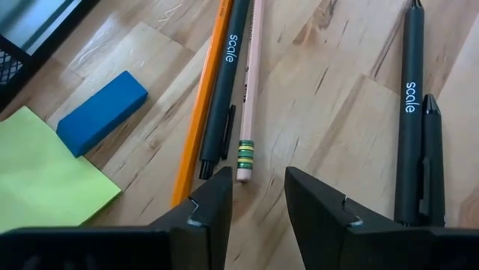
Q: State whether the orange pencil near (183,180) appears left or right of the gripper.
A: Left, that's it.
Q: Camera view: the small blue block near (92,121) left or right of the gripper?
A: Confirmed: left.
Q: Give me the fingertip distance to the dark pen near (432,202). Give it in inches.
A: 3.2 inches, roughly.
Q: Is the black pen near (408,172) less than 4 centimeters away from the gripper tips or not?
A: Nope.
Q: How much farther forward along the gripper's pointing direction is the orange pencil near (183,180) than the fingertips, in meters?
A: About 0.008 meters.
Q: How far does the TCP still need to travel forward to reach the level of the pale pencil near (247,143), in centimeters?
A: Something like 1.9 centimeters.
